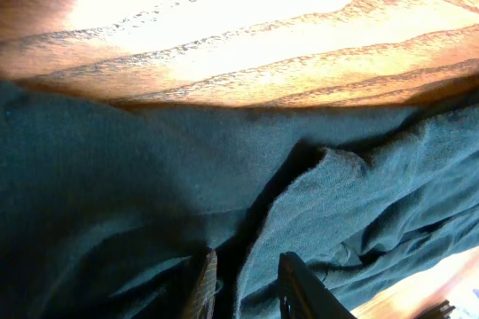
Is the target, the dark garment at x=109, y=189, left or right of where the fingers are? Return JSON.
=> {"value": "left"}
